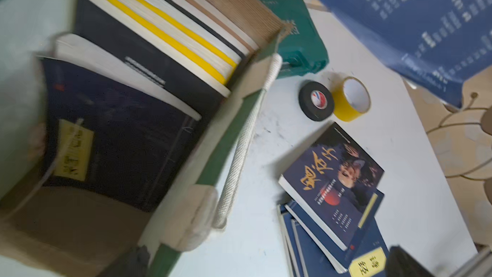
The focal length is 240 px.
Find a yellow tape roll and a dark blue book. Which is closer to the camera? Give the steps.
Yellow tape roll: pixel (352, 97), depth ≈ 56.0 cm
Dark blue book: pixel (330, 181), depth ≈ 44.0 cm
Depths: 44.0 < 56.0
Answer: dark blue book
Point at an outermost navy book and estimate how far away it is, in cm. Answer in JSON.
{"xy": [120, 154], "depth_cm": 26.8}
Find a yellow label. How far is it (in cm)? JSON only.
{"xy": [72, 164], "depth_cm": 27.8}
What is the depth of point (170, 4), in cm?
23.0
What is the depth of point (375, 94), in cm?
66.9
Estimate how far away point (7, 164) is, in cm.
24.5
